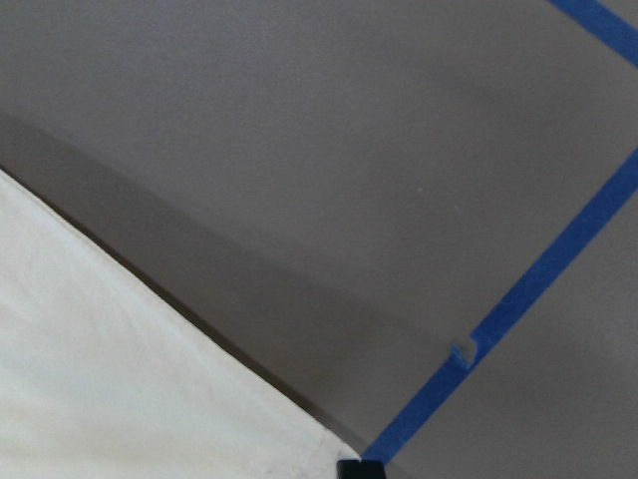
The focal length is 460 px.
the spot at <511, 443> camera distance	0.18 meters.
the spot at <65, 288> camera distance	0.21 meters.
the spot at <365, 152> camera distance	0.18 meters.
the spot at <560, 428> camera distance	0.18 meters.
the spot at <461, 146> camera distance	0.18 meters.
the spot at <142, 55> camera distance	0.20 meters.
